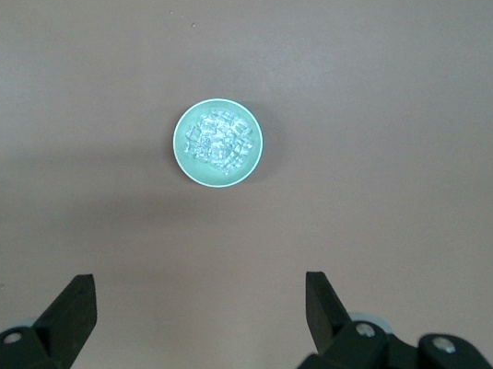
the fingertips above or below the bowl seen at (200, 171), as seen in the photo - Below.
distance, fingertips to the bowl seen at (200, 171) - 40.5 cm.
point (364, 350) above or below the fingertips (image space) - Below.
